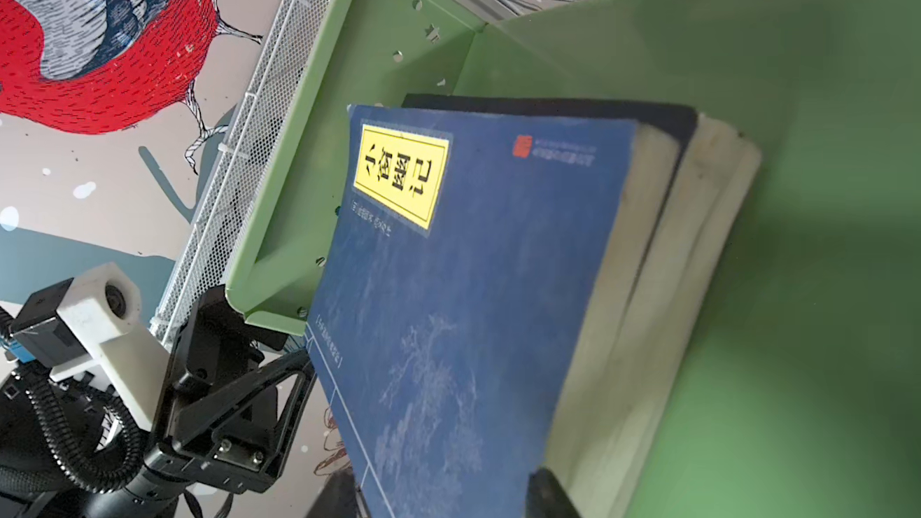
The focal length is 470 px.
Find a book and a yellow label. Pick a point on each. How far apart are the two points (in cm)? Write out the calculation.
Book: pixel (519, 266), depth ≈ 11.9 cm
Yellow label: pixel (397, 172), depth ≈ 19.4 cm
Gap across the image ≈ 4.7 cm
Depth gap = 19.4 − 11.9 = 7.5 cm
Straight-line distance = √(gap across the image² + depth gap²) = √(4.7² + 7.5²) = 8.9 cm
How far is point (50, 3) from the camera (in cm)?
49.8
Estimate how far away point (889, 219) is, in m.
0.10
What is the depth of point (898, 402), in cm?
8.7
